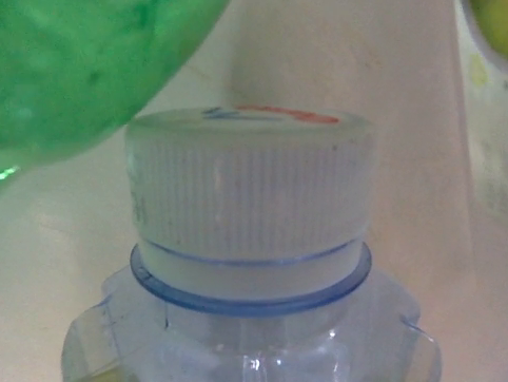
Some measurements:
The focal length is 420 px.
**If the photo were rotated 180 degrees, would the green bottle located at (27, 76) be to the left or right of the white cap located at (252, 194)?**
Right

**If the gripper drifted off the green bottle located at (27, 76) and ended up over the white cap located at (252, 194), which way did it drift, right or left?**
Right

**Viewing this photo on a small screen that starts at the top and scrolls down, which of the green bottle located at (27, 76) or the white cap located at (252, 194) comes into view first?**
The green bottle

